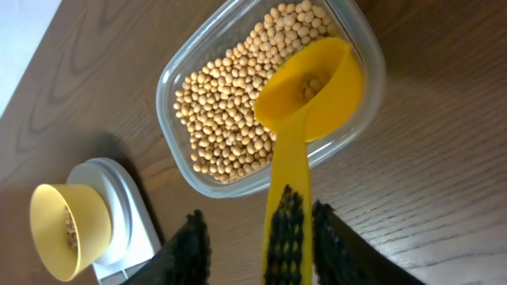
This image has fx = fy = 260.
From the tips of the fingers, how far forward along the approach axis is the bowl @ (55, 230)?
Approximately 19 centimeters.

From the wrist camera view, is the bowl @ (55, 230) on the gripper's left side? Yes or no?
Yes.

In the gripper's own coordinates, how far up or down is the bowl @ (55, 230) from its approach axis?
19 centimeters down.

